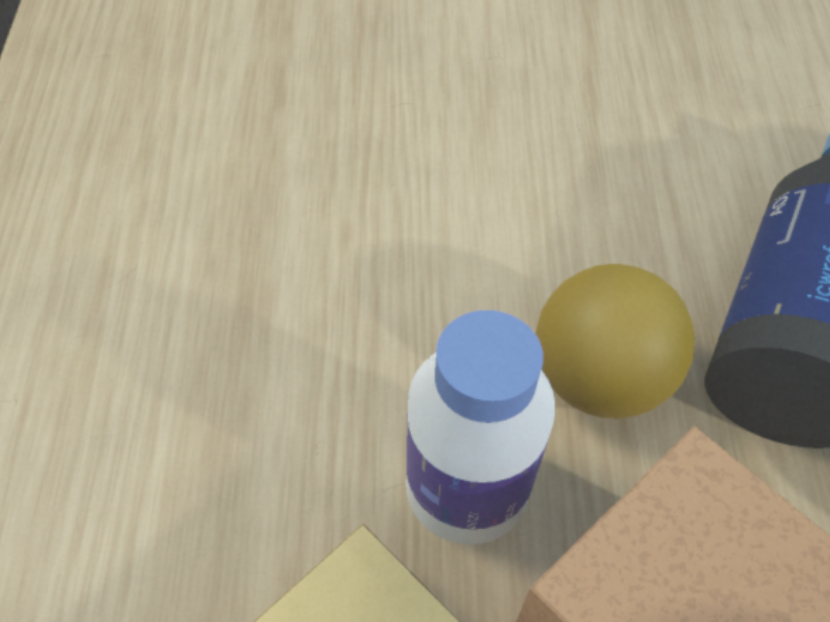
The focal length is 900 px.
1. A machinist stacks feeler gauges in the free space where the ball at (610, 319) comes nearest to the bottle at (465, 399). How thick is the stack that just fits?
0.7 in
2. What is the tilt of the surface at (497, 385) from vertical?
90°
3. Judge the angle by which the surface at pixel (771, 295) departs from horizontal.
42°
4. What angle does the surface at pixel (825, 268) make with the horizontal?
12°
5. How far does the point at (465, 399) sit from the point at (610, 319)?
3.2 in
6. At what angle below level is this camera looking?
56°
